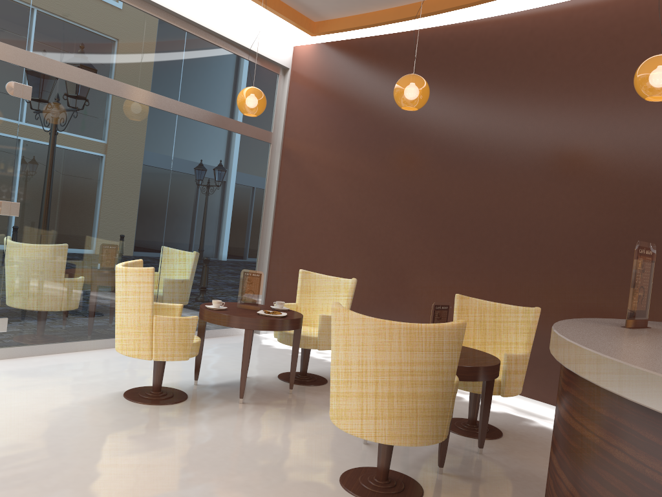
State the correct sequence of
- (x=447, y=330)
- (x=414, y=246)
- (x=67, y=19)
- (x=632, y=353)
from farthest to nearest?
(x=414, y=246), (x=67, y=19), (x=447, y=330), (x=632, y=353)

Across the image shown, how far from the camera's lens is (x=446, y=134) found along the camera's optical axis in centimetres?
613

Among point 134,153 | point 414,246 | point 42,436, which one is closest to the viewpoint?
point 42,436

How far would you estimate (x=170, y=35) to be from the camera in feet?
19.7

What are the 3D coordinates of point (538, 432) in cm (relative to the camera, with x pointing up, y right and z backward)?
(-148, 167, -461)

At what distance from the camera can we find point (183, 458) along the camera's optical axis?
331cm

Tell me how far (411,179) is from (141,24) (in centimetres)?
321

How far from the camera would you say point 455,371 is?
299 cm

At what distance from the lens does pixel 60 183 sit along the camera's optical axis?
205 inches

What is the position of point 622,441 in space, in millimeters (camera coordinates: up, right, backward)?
(-572, 868, -1705)

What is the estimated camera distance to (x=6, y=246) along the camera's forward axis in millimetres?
4882

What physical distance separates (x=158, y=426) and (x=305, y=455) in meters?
1.01

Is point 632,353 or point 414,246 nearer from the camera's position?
point 632,353

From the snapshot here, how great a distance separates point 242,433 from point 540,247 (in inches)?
126

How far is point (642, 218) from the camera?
4.65m

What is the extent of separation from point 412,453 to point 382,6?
4.83 meters

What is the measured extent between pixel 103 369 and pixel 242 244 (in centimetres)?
264

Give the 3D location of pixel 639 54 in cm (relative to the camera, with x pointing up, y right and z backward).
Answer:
(162, 258, -479)

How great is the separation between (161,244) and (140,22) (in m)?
2.26

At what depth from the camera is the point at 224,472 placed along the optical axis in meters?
3.19

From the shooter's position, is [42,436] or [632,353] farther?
[42,436]

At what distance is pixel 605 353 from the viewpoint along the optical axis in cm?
180

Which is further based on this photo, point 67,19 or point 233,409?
point 67,19
